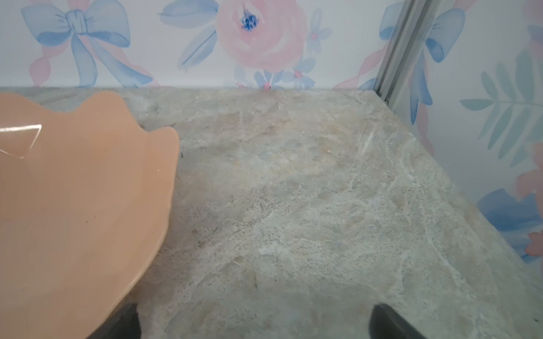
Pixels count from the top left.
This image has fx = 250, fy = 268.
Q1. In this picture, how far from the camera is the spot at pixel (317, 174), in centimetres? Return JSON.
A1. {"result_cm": 28.8}

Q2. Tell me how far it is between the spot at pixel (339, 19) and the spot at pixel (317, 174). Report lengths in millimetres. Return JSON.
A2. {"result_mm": 270}

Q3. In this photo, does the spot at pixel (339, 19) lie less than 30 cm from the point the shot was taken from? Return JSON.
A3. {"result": false}

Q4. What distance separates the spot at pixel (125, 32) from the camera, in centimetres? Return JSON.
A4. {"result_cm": 37.8}

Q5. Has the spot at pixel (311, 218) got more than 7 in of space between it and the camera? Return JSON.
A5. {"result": true}

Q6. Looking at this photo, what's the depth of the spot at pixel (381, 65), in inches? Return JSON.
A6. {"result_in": 18.1}

